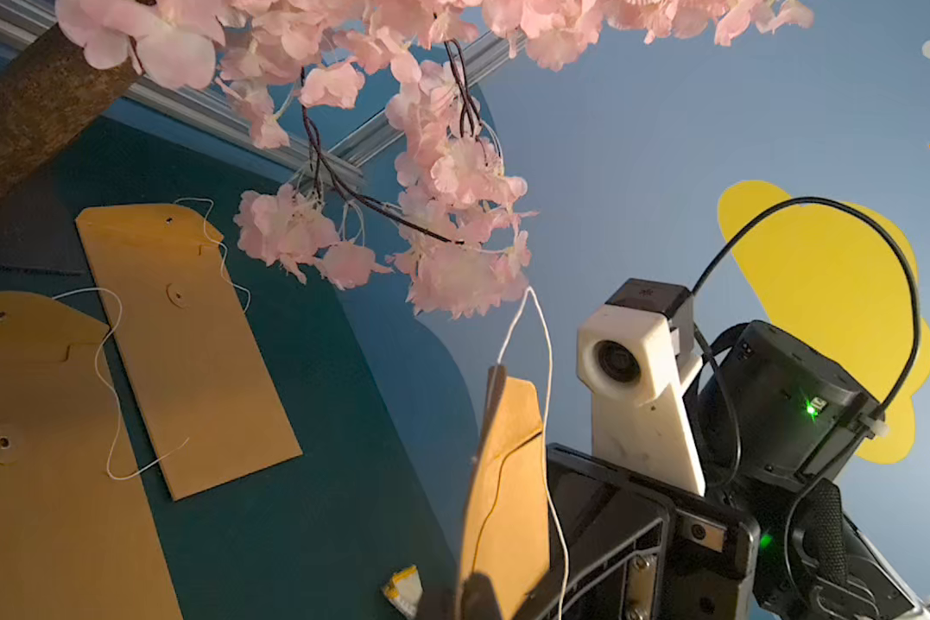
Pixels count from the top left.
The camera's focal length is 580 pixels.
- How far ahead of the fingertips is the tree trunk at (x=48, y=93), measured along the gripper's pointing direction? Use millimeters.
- 299 mm
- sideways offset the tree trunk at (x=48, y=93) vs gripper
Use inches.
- left: 9.8 in
